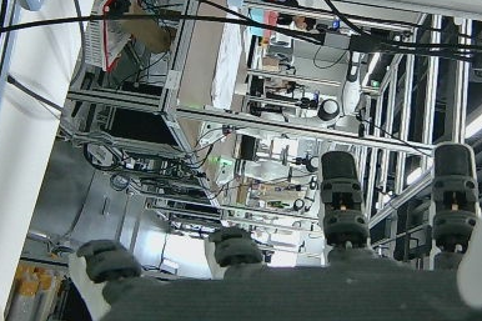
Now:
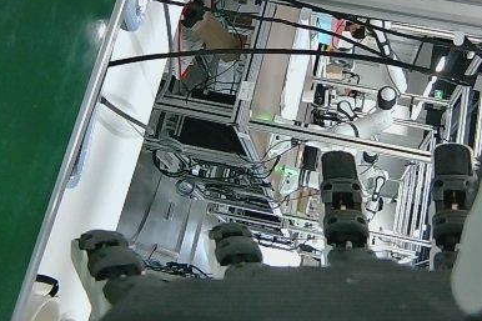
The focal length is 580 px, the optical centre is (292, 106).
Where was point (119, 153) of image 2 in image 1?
[33, 134]
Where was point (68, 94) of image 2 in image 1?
out of view
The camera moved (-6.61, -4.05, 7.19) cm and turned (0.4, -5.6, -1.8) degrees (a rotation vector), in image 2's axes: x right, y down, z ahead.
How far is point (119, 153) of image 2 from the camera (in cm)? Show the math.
Same point in image 1: (33, 134)
Lens distortion: small
With the camera's turn undone = (33, 134) rotated by (-0.4, 5.6, 1.8) degrees = (98, 130)
Disparity in y = 130 - 153 = -23 px
Pixels from centre = 130 - 106 = 24 px
Depth = (focal length * move down - pixels from centre * move ahead) / disparity = (580 * (-4.05) - 24 * 7.19) / (-23) = (-2349 - 172.56) / (-23) = -2521.56 / (-23) = 109.6 cm
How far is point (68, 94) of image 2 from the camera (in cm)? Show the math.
Same point in image 1: out of view, so can't triangulate
Depth: about 28.6 cm
